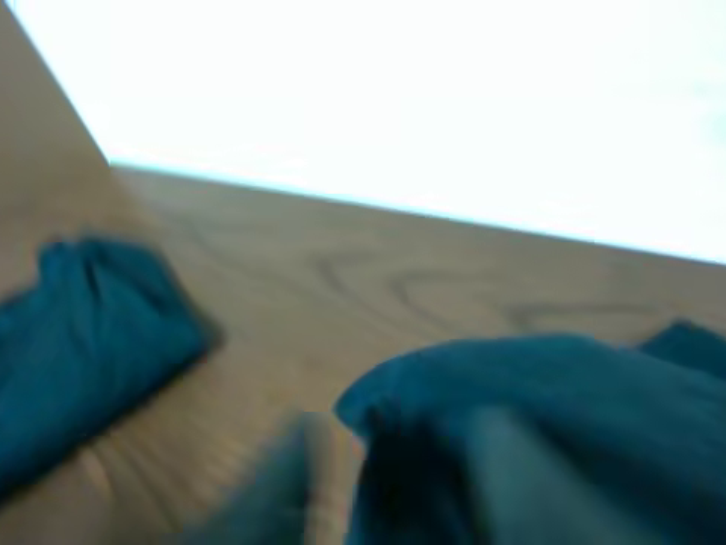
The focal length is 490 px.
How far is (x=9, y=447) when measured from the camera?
36.1 centimetres

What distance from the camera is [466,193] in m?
0.459

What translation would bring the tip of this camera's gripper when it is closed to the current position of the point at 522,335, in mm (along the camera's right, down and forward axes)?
(116, 14, 274)

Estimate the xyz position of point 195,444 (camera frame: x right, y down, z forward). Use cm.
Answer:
(-12.2, 12.7, 37.0)

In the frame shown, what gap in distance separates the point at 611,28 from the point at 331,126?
0.901ft

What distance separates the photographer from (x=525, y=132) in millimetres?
384

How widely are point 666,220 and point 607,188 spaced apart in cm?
5.1

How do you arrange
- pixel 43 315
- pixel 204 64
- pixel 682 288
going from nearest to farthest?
pixel 682 288, pixel 43 315, pixel 204 64

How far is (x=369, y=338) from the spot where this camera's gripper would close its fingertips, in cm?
31.2

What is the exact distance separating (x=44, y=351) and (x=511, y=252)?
0.413m

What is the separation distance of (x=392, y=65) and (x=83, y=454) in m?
0.395

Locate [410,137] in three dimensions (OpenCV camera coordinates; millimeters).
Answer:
(45, -125, 452)

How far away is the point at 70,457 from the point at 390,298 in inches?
10.87

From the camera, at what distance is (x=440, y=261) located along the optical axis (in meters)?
0.455

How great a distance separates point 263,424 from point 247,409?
2.2 centimetres

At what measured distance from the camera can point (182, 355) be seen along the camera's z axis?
0.407 m

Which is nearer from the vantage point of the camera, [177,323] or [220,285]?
[177,323]

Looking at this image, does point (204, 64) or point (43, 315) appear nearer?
point (43, 315)

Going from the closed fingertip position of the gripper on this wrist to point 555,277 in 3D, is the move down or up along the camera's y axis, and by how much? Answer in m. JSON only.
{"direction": "up", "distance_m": 0.030}

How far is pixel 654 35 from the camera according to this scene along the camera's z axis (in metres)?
0.293

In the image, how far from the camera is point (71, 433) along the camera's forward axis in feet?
1.222

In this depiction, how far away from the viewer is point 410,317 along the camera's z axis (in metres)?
0.412

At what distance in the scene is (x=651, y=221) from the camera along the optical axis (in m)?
0.372

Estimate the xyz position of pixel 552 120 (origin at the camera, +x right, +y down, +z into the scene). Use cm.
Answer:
(14.6, -11.6, 36.5)

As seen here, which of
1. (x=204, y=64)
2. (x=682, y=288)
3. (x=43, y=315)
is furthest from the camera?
(x=204, y=64)

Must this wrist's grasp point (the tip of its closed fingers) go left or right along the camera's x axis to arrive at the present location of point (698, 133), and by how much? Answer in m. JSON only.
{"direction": "right", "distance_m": 0.220}
